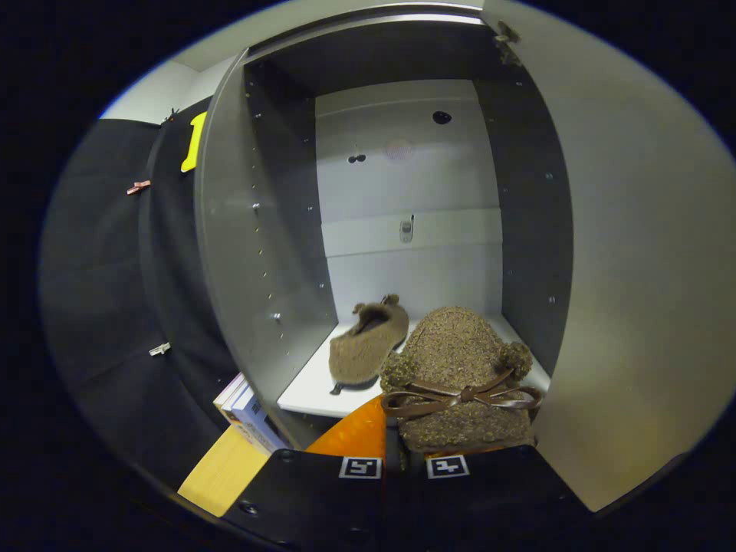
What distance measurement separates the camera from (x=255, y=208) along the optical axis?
27.6 cm

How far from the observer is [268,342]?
0.29 m

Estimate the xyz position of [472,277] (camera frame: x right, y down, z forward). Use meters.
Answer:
(0.198, 0.001, 0.448)

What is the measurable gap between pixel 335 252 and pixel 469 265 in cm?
26.0

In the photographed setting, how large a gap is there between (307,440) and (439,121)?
670 mm

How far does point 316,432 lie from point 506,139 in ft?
2.02

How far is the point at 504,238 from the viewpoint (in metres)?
0.40

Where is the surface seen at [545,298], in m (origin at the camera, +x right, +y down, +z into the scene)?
(0.212, 0.030, 0.247)

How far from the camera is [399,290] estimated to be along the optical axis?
0.49 m

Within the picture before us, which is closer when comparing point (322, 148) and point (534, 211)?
point (534, 211)

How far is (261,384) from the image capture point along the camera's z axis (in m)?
0.25

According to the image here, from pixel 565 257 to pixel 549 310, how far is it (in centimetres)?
8.4

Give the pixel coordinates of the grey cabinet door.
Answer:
[660, 269]

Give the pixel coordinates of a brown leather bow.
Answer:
[461, 398]

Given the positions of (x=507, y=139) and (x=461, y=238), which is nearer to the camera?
(x=507, y=139)

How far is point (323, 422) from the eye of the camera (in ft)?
1.19

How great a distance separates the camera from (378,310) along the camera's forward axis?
0.39 metres

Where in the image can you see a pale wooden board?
[224, 468]

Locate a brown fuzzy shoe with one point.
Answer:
[458,359]

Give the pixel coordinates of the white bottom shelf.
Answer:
(308, 394)

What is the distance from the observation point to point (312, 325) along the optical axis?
413 mm
